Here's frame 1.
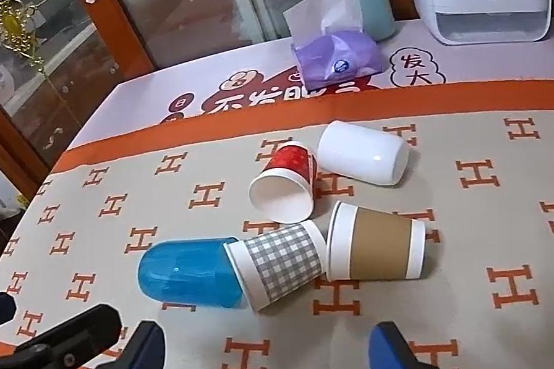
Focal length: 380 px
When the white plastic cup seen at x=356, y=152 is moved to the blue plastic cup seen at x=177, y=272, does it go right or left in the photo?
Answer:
left
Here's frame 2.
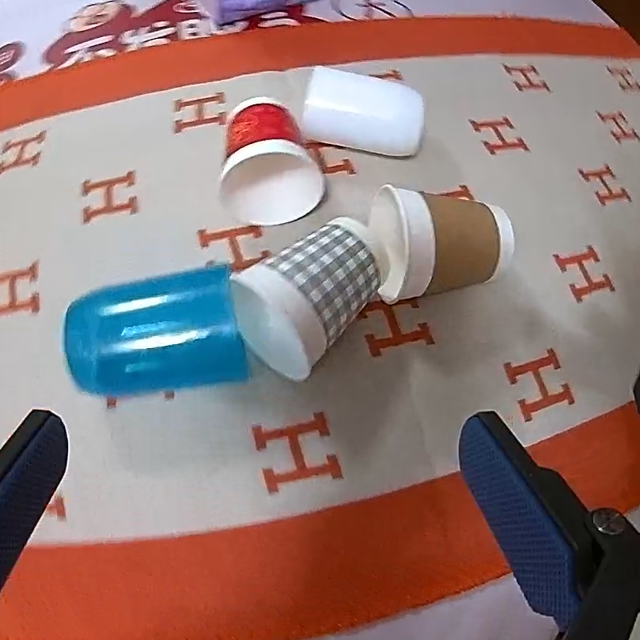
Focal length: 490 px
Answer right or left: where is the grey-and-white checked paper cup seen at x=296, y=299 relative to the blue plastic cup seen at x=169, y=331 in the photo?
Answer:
right
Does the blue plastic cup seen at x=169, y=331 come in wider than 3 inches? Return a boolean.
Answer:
false
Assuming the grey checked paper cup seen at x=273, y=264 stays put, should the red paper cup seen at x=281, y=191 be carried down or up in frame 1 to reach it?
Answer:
down
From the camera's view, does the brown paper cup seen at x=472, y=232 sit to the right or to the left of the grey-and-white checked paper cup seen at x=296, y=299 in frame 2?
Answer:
right
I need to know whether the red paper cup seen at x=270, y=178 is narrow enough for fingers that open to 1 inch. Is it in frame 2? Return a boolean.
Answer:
false
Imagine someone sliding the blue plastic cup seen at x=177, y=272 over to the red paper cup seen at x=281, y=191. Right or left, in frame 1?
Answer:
right
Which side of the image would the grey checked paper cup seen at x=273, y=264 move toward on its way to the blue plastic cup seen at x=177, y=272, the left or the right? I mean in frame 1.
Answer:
left
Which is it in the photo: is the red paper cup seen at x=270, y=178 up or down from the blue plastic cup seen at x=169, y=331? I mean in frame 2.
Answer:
up
